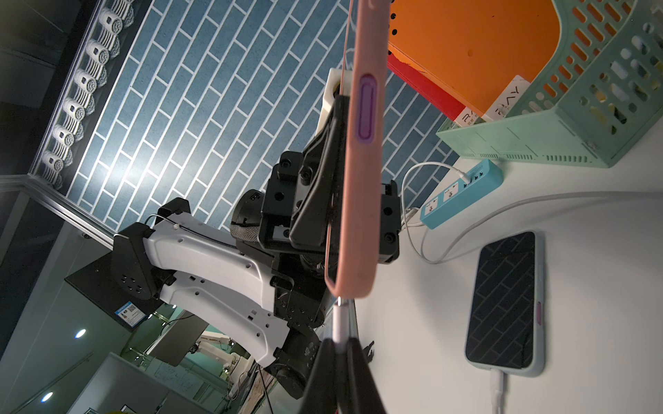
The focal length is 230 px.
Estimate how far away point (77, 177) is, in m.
0.655
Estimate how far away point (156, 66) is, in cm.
59.4
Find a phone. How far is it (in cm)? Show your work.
Pixel: (505, 329)
Opposite edges: (504, 238), (504, 372)
Span in the image = 372 - 238 = 134 px
Real span ~ 14.4 cm
Distance from the camera = focal length * real span / span in the image = 230 * 14.4 / 134 = 24.7 cm
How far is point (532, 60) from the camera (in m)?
0.321
